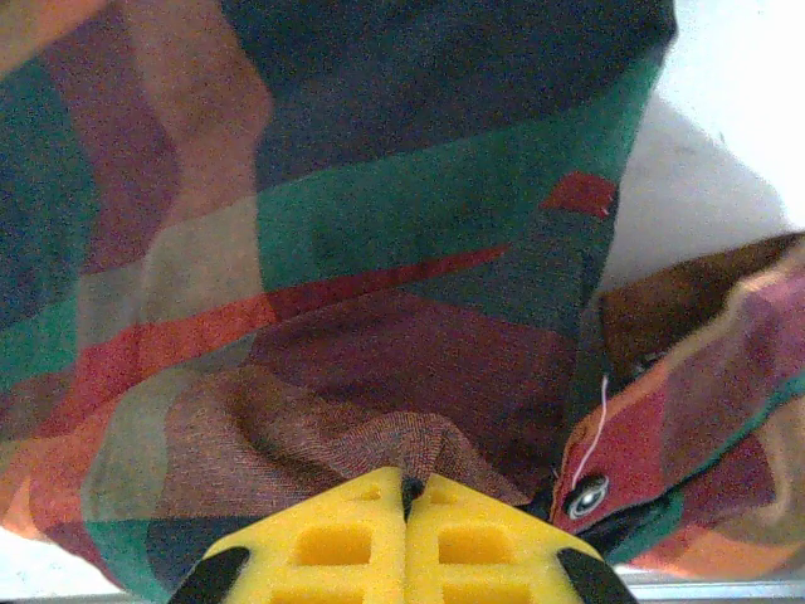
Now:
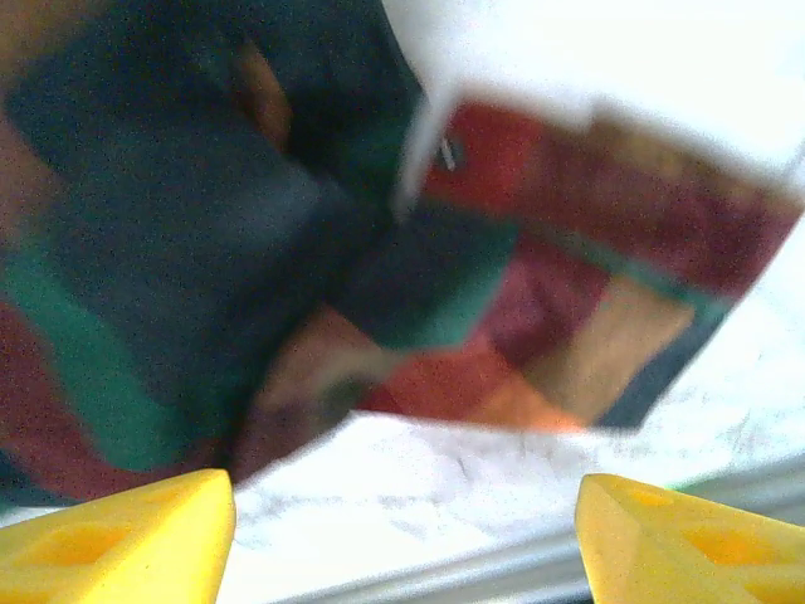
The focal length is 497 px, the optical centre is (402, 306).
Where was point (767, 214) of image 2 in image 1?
out of view
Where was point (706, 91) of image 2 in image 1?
out of view
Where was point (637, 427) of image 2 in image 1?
out of view
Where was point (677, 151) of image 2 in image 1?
out of view
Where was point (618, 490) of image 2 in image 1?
on the gripper
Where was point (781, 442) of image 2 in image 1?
out of view
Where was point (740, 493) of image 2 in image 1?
out of view
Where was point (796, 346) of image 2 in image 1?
out of view
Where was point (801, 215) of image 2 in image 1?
out of view
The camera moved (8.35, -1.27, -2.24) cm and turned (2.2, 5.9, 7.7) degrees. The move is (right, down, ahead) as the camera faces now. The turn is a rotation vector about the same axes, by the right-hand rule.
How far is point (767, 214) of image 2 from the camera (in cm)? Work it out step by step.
In image 1: out of view, so can't triangulate
Depth ≈ 16.6 cm
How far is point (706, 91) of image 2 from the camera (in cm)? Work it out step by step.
In image 1: out of view, so can't triangulate
Depth ≈ 16.0 cm
